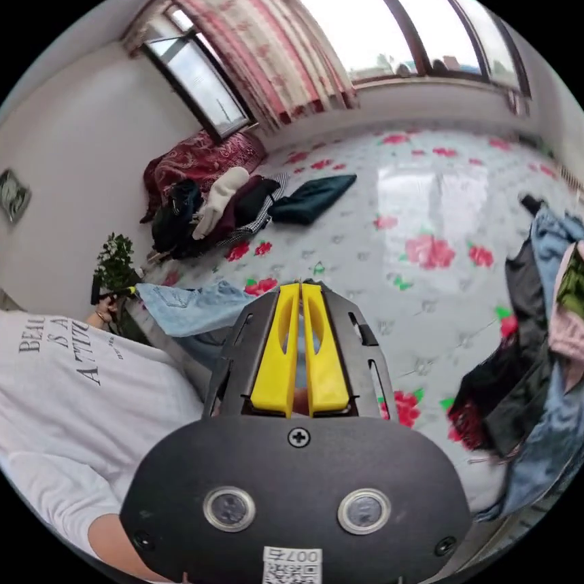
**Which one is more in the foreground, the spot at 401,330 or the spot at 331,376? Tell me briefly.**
Closer: the spot at 331,376

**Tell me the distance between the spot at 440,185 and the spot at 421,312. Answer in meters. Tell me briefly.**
Roughly 0.52 m.

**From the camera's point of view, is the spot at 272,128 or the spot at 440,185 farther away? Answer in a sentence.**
The spot at 272,128 is farther.

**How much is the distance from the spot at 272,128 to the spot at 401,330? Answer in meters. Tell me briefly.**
~1.73 m

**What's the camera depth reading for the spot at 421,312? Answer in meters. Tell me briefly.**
Around 0.34 m.

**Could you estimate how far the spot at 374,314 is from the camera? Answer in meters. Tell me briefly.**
Depth: 0.38 m.

